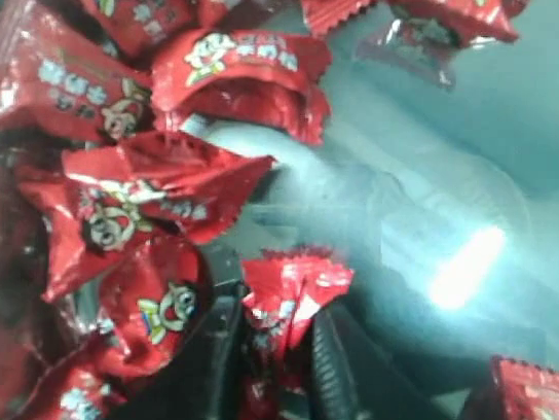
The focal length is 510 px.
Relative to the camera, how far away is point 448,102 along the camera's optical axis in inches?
4.79

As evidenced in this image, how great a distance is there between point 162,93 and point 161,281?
43 millimetres

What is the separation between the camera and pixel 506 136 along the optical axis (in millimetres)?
121

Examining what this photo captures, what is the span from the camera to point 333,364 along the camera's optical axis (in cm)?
9.1

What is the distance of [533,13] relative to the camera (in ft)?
0.389

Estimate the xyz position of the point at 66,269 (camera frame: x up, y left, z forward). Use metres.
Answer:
(-0.013, 0.046, 0.112)

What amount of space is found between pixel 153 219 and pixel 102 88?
0.103ft

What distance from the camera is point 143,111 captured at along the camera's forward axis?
118 mm

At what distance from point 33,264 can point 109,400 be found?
3.7 centimetres

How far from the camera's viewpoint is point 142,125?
11.9cm

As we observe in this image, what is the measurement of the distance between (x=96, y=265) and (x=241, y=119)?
47mm

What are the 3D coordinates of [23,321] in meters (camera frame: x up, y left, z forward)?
(-0.025, 0.058, 0.117)

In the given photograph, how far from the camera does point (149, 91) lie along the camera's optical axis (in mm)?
117

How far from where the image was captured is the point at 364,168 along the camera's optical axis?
4.91 inches

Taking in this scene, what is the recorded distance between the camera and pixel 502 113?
0.121 meters

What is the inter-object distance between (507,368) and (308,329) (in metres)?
0.050

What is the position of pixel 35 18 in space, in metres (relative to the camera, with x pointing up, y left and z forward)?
(0.039, 0.049, 0.102)

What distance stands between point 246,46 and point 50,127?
0.047 m
